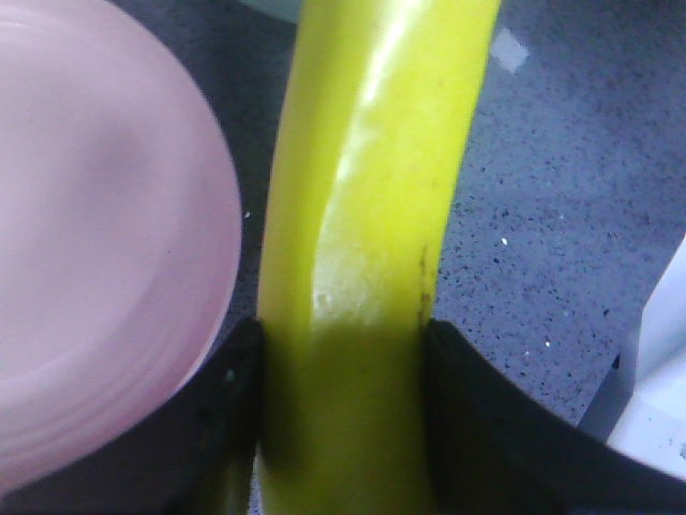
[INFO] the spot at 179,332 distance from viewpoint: 21.5 centimeters.
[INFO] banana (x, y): 371,216
